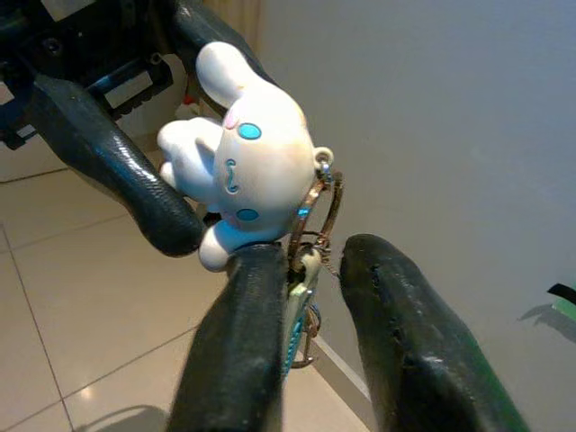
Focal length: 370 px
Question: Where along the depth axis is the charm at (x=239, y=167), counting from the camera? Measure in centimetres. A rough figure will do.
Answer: Approximately 9 cm.

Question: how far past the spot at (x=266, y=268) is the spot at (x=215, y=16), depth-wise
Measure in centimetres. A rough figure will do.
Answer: Approximately 5 cm.

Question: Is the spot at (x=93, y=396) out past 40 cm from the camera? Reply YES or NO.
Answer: YES.

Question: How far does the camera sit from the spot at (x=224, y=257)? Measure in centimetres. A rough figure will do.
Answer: Approximately 10 cm.

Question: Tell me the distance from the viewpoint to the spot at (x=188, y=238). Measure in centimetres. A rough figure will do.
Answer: Approximately 10 cm.

